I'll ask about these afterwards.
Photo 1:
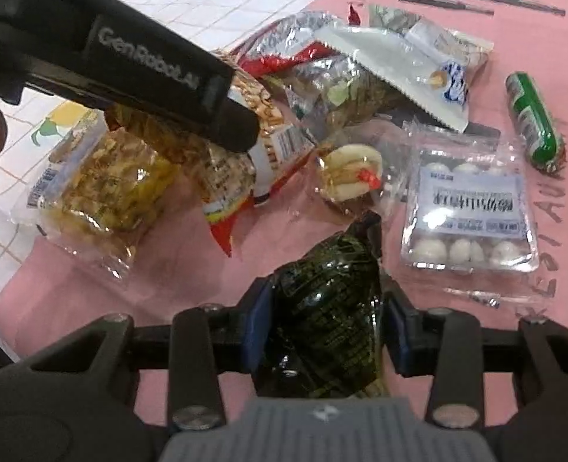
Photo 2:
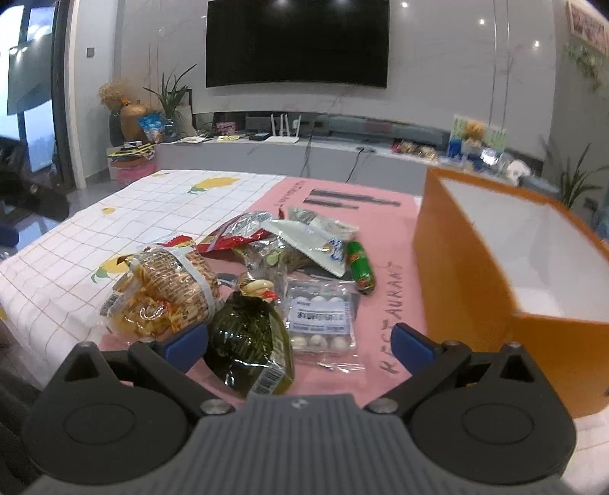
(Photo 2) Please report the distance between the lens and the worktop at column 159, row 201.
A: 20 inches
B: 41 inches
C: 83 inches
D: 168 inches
A: 20 inches
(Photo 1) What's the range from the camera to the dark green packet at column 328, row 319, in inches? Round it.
5 inches
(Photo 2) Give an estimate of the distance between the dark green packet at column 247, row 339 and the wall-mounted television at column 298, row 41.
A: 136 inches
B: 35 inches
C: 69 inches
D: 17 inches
C: 69 inches
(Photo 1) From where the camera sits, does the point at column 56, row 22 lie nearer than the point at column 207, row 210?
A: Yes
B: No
A: Yes
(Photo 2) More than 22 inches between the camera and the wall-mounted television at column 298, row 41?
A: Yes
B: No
A: Yes
